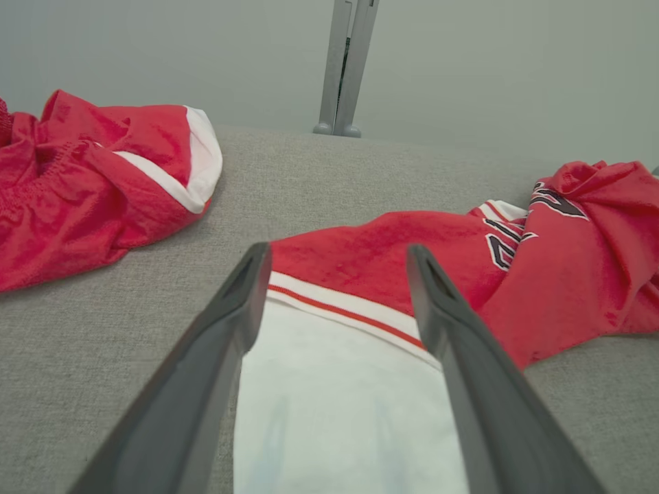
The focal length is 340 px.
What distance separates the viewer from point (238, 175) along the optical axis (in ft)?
0.986

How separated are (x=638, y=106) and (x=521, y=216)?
0.831m

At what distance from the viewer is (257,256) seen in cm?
9.6

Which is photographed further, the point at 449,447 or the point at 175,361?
the point at 449,447

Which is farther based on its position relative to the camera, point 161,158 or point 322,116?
point 322,116

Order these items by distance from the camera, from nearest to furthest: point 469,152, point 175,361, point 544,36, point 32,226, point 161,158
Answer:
point 175,361 < point 32,226 < point 161,158 < point 469,152 < point 544,36

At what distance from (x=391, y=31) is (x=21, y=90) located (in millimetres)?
701

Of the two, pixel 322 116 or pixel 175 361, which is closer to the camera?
pixel 175 361

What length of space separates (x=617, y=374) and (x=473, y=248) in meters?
0.126

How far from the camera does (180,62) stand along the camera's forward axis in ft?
1.961

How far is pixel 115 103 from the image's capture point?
0.629m

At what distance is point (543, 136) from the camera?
2.632 feet

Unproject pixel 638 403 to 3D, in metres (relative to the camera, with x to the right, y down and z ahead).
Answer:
(0.193, 0.098, 0.203)

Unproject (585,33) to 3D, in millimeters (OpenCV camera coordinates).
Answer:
(518, -433, 641)

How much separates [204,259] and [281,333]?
0.081 meters

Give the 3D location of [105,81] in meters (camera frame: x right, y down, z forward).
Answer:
(-0.418, -0.310, 0.600)

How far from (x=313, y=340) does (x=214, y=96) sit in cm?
62.0

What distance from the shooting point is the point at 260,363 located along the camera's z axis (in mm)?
175

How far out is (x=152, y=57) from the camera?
58.5 cm

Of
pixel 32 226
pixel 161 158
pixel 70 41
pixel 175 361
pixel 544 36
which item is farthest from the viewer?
pixel 544 36

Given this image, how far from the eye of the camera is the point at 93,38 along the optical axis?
55.0 cm

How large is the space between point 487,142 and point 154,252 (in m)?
0.801

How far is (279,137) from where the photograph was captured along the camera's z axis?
1.260 feet
